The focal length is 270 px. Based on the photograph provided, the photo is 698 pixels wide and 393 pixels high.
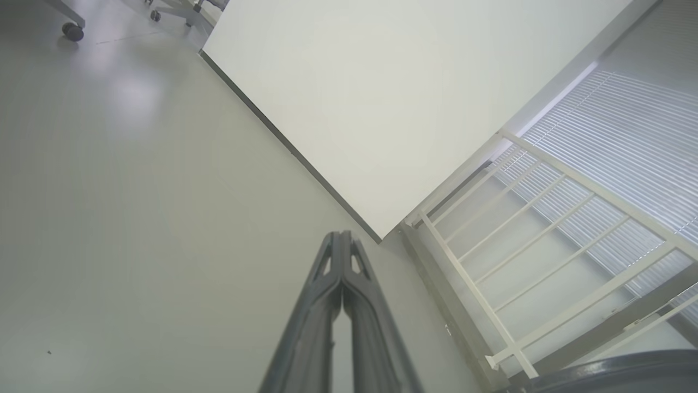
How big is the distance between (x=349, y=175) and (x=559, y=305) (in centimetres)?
105.4

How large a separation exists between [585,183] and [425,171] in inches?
26.74

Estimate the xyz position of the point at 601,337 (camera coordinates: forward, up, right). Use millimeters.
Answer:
(918, -525, 915)

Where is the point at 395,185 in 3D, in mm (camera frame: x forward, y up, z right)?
(1326, 27, 230)

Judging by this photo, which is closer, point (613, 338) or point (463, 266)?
point (613, 338)

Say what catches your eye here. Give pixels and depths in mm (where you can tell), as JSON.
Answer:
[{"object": "white wall panel", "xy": [382, 93], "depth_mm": 1263}, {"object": "castor wheel", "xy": [72, 31]}, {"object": "white metal railing", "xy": [518, 245]}]

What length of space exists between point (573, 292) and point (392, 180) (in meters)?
0.86

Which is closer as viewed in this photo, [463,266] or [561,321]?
[561,321]

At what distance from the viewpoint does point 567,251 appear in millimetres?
1089

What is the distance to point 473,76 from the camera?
1.13 metres

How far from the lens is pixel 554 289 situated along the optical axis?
3.531 ft

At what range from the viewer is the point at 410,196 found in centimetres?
131.1

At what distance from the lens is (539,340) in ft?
3.42

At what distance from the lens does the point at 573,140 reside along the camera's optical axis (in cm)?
126.0

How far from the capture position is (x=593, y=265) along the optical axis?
1016 millimetres

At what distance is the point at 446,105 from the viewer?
3.887 feet

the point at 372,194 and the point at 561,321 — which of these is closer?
the point at 561,321

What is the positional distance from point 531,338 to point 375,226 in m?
0.79
